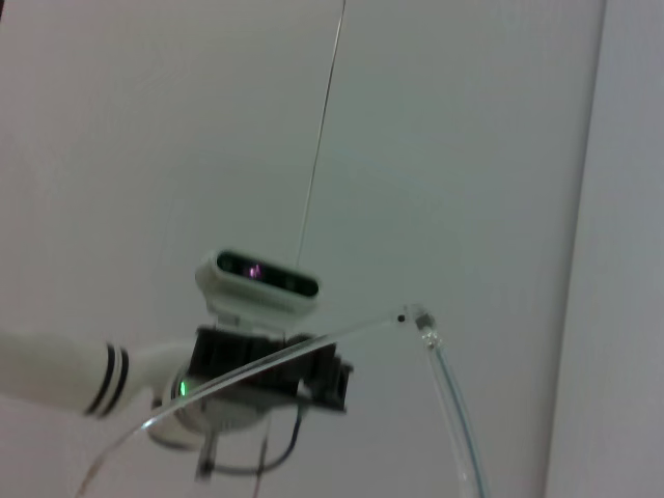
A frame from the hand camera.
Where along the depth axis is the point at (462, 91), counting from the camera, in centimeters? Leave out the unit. 85.2
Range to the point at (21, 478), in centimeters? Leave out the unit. 71.0
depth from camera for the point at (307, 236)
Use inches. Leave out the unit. 31.8
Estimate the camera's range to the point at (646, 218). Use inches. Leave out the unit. 28.3
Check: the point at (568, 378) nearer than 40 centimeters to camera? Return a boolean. false
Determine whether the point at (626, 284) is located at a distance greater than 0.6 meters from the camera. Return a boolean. true
